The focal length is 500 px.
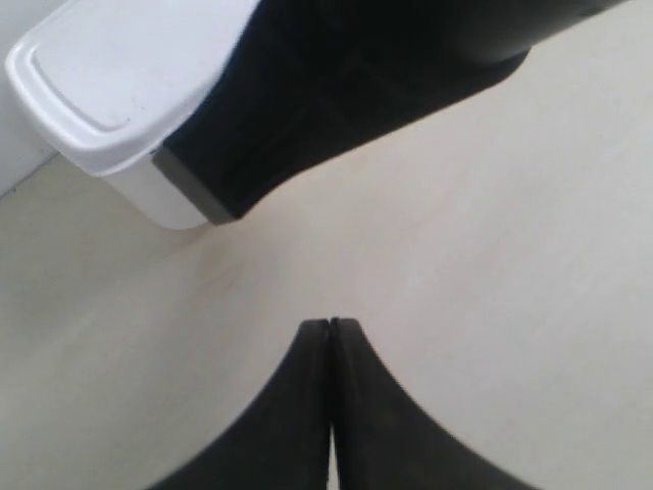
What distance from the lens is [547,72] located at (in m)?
0.226

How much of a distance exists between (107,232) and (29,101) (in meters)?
0.067

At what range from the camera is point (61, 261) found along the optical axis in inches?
9.61

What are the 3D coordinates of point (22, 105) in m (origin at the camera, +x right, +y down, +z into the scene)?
(-0.129, -0.050, 0.217)

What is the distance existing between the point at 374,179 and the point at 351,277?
0.158 ft

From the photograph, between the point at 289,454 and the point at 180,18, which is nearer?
the point at 289,454

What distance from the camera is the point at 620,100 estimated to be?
0.207 meters

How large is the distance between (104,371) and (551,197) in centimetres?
18.7

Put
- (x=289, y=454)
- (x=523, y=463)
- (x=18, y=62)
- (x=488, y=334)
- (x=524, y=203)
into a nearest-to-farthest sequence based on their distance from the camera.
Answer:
(x=289, y=454), (x=523, y=463), (x=488, y=334), (x=524, y=203), (x=18, y=62)

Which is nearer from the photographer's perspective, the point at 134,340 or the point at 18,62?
the point at 134,340

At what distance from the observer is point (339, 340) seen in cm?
10.2

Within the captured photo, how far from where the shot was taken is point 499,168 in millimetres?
204

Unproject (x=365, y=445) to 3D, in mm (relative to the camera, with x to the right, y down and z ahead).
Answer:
(6, 30, 68)

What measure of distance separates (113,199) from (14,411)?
10.5 cm

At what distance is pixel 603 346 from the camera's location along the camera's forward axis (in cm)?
15.8

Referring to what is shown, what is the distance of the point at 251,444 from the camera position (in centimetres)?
6.8

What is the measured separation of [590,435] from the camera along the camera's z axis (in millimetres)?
146

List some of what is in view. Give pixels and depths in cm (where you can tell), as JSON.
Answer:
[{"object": "container", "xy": [111, 82], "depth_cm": 20.3}, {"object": "wall", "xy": [11, 153]}]
